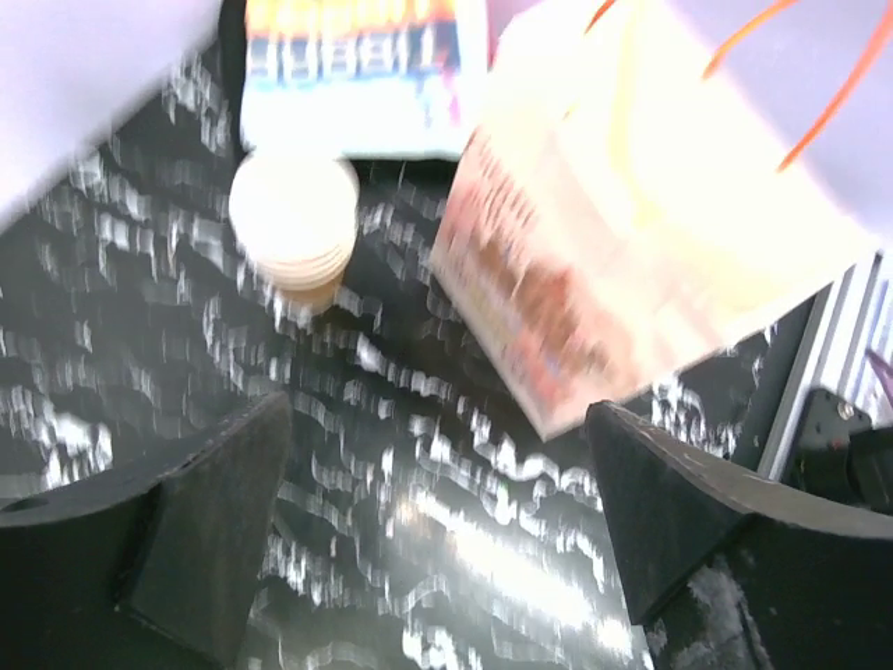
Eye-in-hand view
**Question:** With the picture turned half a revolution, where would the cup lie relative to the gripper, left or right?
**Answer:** Right.

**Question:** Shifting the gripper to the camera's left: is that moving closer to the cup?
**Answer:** Yes.

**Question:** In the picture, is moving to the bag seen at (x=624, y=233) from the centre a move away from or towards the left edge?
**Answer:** Away from.

